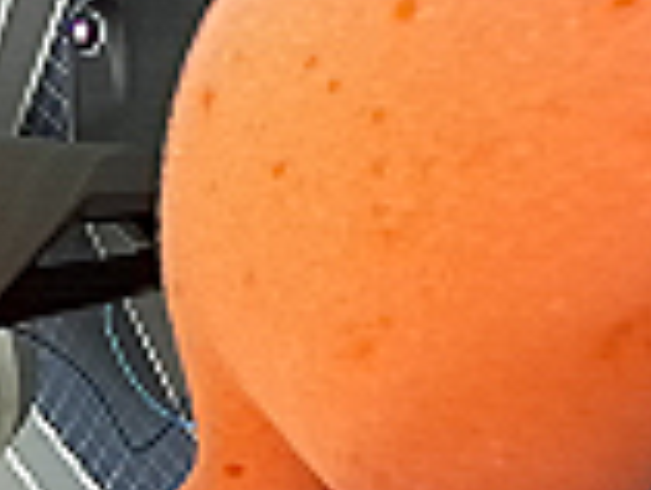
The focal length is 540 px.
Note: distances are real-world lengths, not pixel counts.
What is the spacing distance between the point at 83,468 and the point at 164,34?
33.94 inches

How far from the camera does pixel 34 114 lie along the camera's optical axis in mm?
1097

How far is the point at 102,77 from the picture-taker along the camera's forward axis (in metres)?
0.629

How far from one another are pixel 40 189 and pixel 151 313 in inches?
16.51

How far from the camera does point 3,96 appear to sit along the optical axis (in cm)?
110.1

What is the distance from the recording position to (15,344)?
630mm

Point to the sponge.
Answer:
(480,226)

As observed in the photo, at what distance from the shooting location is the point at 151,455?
940 mm

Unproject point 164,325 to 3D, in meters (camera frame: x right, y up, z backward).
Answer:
(-0.184, -0.092, -0.603)

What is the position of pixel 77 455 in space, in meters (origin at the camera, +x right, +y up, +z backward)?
(-0.494, -0.420, -1.034)

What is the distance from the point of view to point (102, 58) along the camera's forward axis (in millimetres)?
628

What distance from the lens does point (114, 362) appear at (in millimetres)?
959

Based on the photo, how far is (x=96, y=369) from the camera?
98.4 cm
